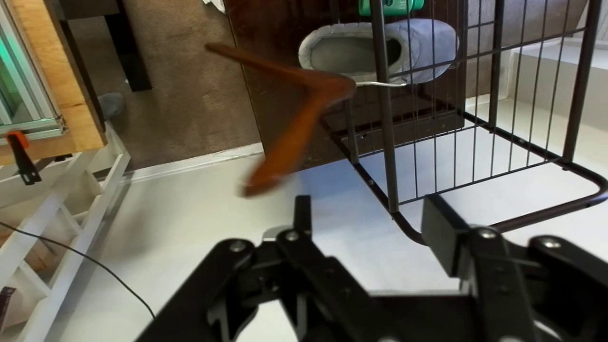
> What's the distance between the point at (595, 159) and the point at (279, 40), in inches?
47.1 inches or so.
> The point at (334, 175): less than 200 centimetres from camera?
yes
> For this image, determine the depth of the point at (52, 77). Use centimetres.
The camera is 67.8 centimetres from the point at (52, 77).
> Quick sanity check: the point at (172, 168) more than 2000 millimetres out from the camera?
no
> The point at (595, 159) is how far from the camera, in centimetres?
I'd estimate 120.7 centimetres.
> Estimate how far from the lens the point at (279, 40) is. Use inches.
Maybe 26.7 inches.
